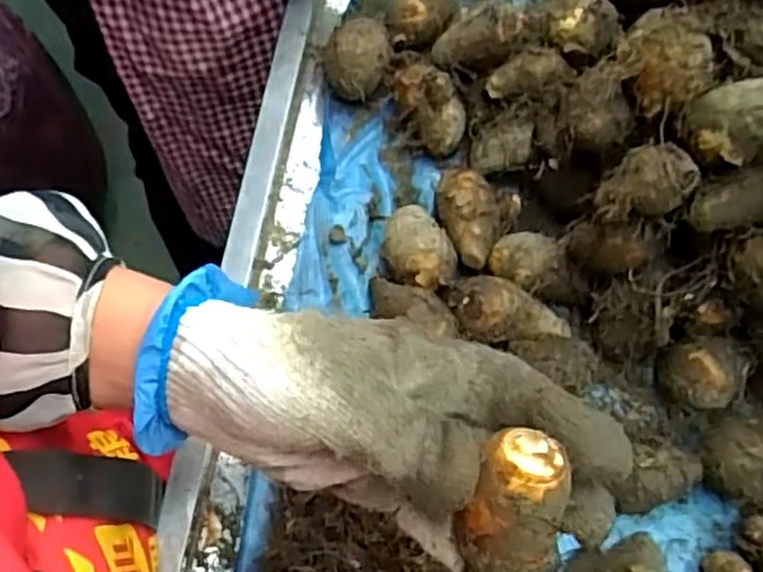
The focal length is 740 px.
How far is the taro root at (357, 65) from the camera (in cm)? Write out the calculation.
Opposite edges: (357, 15), (357, 103)
Actual size ~ 6.2 cm
Size in pixels = 103 - 15 = 88 px
Distance = focal length * actual size / size in pixels = 740 * 6.2 / 88 = 52.1 cm
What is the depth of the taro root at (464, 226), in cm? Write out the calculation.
Opposite edges: (442, 175), (486, 264)
Actual size ~ 6.5 cm
Size in pixels = sqrt((486 - 442)**2 + (264 - 175)**2) = 99 px
Distance = focal length * actual size / size in pixels = 740 * 6.5 / 99 = 48.6 cm
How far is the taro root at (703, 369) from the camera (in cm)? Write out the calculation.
Opposite edges: (657, 370), (748, 370)
Actual size ~ 5.5 cm
Size in pixels = 748 - 657 = 91 px
Distance = focal length * actual size / size in pixels = 740 * 5.5 / 91 = 44.7 cm
